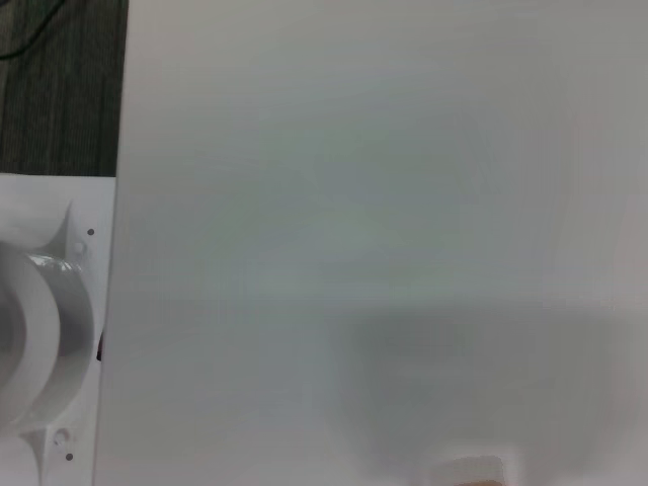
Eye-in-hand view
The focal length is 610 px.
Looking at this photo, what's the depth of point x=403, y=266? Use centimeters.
Approximately 21.1 centimeters.
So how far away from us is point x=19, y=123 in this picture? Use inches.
Approximately 41.9 inches.
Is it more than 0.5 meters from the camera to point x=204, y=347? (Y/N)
N.
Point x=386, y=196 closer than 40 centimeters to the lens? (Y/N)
Y.
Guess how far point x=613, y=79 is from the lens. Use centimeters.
Approximately 22.1 centimeters.
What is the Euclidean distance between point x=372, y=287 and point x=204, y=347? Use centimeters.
Approximately 6.1 centimeters.
